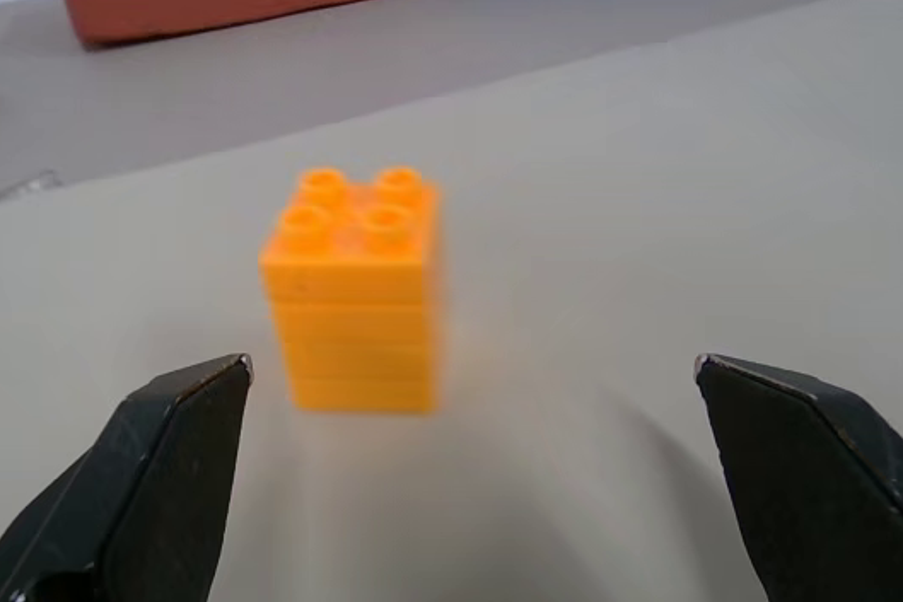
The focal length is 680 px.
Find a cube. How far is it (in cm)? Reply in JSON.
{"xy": [350, 290], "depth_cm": 11.9}
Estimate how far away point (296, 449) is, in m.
0.133
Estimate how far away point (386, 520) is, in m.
0.117
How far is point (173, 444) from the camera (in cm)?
7.3
